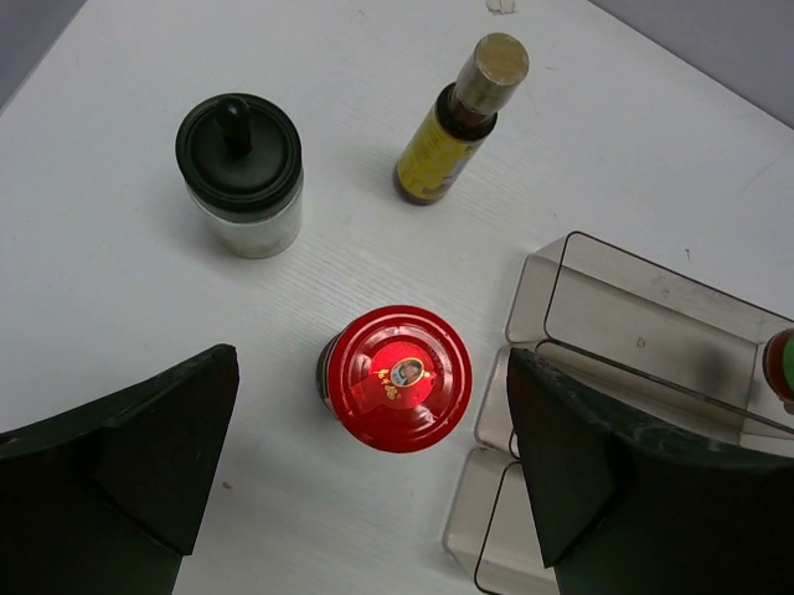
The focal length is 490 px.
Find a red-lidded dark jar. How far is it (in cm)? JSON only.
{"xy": [397, 378], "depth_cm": 21.5}
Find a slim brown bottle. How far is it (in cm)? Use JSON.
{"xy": [457, 130], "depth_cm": 26.9}
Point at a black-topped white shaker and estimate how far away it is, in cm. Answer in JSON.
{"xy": [240, 174], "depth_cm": 24.1}
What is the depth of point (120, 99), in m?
0.343
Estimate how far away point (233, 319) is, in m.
0.335
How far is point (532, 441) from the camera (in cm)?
12.1
